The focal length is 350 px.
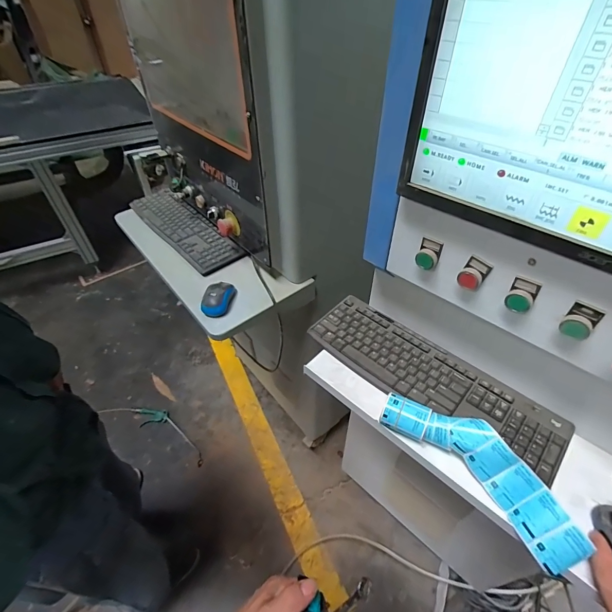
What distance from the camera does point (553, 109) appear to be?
316mm

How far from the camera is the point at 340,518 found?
136.8 cm

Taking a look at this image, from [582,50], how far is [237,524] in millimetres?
1631

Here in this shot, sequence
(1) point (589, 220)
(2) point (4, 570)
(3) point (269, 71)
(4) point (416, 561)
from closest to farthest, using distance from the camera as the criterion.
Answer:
(2) point (4, 570)
(1) point (589, 220)
(3) point (269, 71)
(4) point (416, 561)

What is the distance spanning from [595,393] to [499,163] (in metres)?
0.44

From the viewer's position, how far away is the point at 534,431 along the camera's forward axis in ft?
1.73

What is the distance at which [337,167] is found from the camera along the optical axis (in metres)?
0.68

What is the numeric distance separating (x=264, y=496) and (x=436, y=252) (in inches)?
54.03

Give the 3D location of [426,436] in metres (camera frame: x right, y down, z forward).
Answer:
(0.176, 0.192, 0.510)

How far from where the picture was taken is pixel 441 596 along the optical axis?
3.846 feet

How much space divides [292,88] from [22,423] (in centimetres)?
61.3

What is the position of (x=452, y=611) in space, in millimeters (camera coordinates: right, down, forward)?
(484, 1008, 1146)

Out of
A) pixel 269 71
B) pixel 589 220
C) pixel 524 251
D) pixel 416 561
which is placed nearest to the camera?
pixel 589 220

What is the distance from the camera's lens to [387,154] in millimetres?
474

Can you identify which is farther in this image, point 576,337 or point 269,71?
point 269,71

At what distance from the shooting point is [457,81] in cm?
35.7

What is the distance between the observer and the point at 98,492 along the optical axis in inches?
26.81

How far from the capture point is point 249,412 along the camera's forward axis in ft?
5.58

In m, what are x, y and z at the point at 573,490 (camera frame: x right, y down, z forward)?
(0.383, 0.264, 0.498)

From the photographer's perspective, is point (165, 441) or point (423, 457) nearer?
point (423, 457)

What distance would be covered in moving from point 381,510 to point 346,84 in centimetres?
140.2

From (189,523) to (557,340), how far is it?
1.47 m

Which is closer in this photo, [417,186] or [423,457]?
[417,186]
